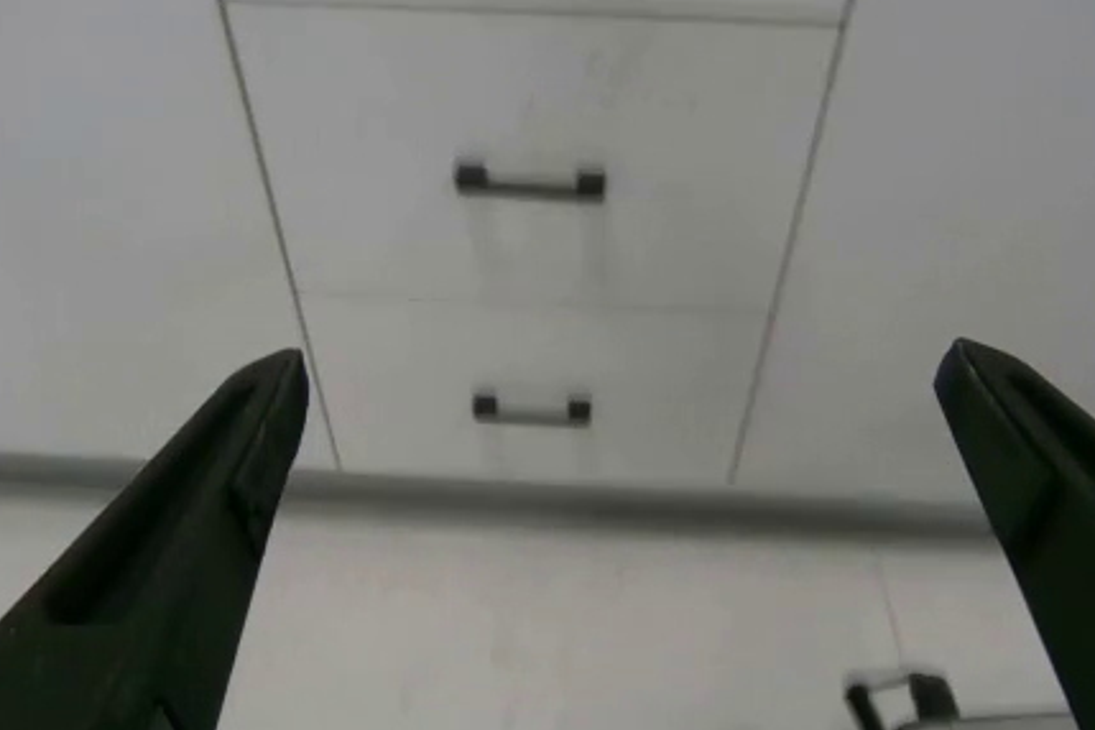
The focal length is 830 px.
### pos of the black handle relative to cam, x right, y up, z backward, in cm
(-6.2, 16.8, -56.7)

